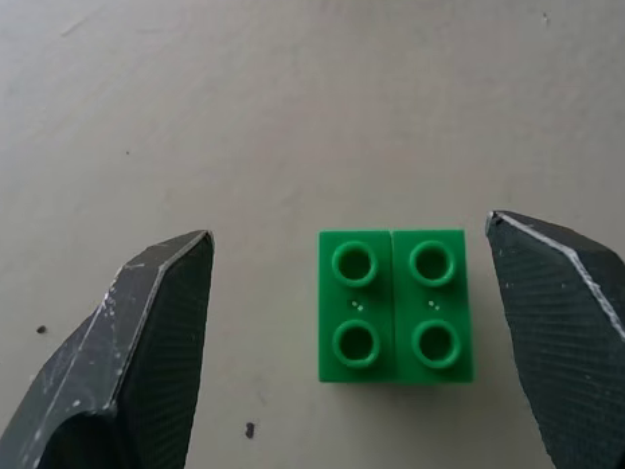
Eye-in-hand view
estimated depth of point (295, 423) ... 5.2 in.
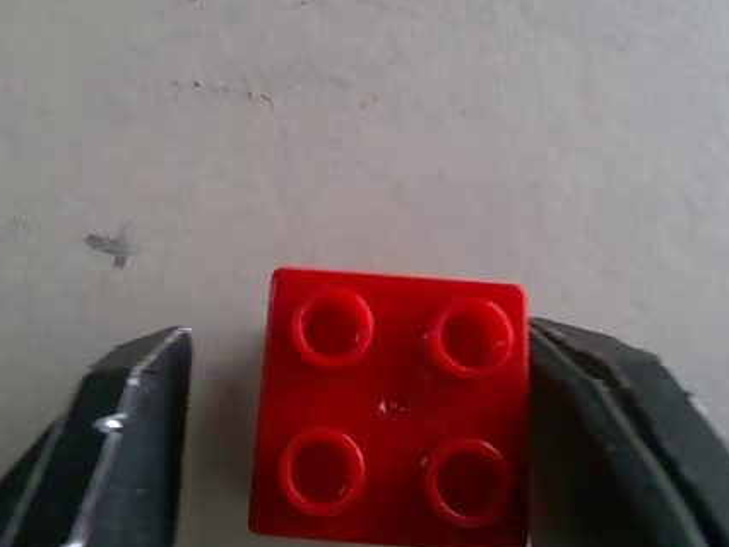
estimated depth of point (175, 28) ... 5.1 in.
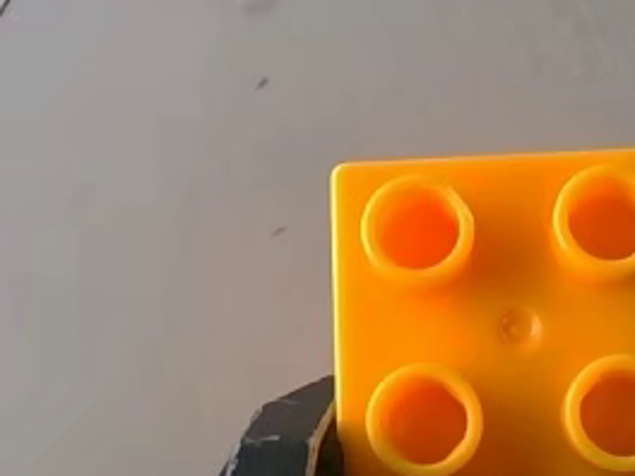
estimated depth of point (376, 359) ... 3.4 in.
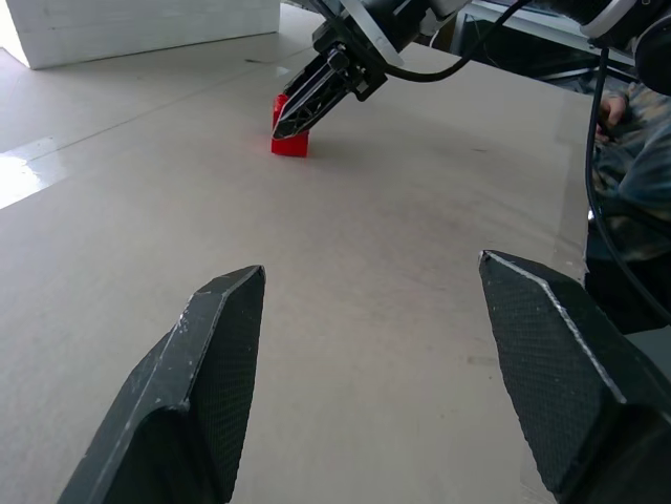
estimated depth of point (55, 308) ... 8.4 in.
